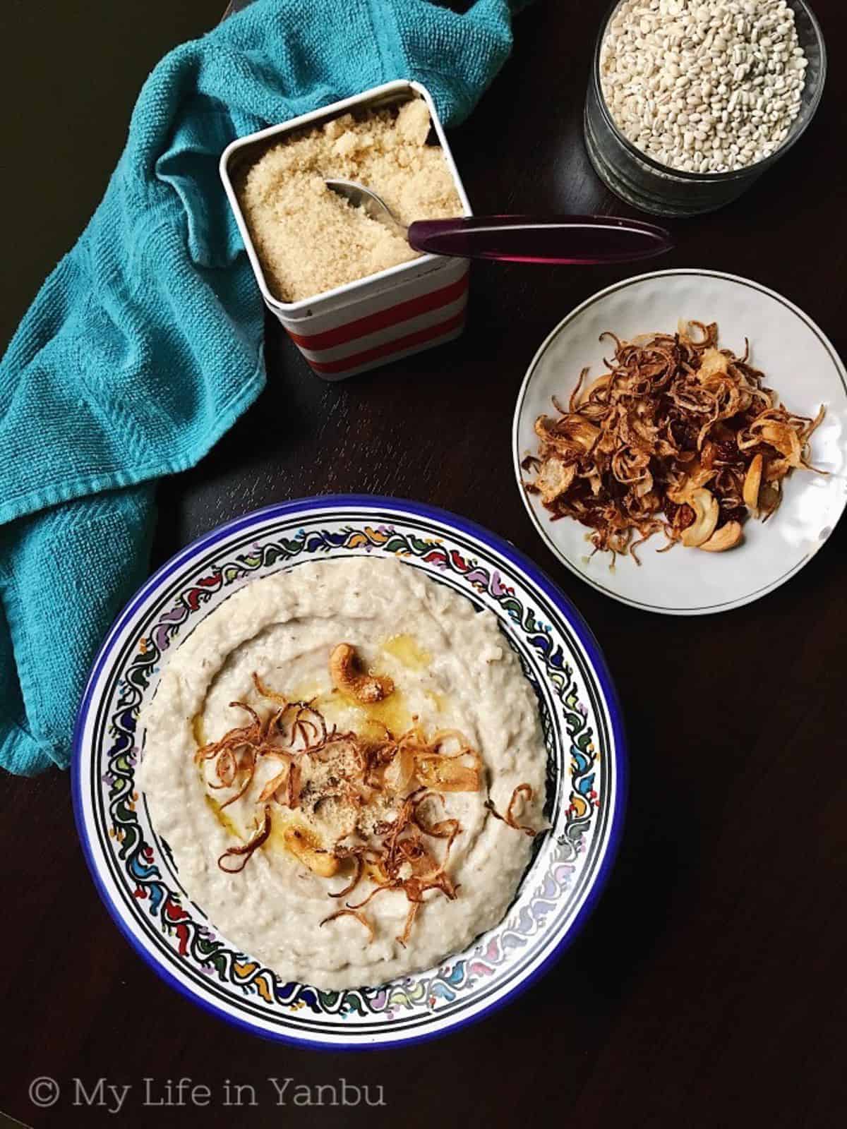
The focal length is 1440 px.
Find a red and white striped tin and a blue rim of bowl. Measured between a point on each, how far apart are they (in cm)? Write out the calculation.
Red and white striped tin: pixel (374, 297), depth ≈ 52.6 cm
Blue rim of bowl: pixel (509, 558), depth ≈ 55.3 cm
Offset across the image ≈ 10.8 cm
Depth offset = 55.3 - 52.6 = 2.7 cm
Straight-line distance = √(offset across the image² + depth offset²) = √(10.8² + 2.7²) = 11.1 cm
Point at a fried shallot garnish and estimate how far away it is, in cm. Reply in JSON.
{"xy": [669, 446], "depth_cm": 57.4}
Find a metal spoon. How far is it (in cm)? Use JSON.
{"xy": [519, 234], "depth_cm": 51.8}
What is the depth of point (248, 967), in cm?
55.2
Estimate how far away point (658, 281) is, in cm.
57.7
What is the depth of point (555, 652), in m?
0.55
